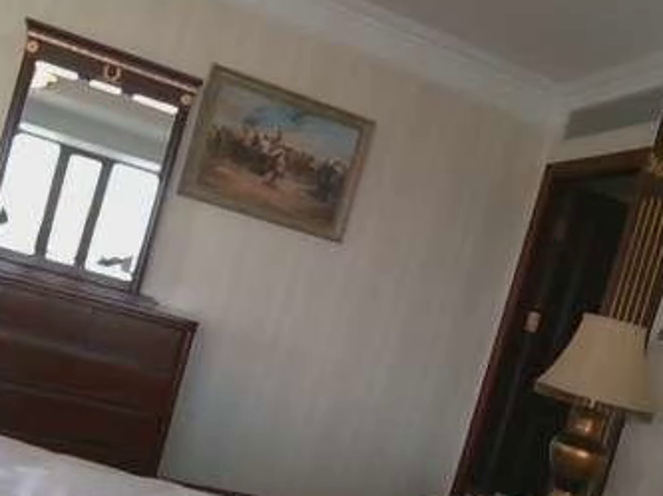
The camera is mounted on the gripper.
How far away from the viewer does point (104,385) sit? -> 310.1 cm.
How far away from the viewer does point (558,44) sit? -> 364.8 cm.
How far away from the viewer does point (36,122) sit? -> 345.1 cm.
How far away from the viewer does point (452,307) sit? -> 403.5 cm.
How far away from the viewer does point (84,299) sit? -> 308.1 cm.
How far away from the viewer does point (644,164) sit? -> 333.6 cm.
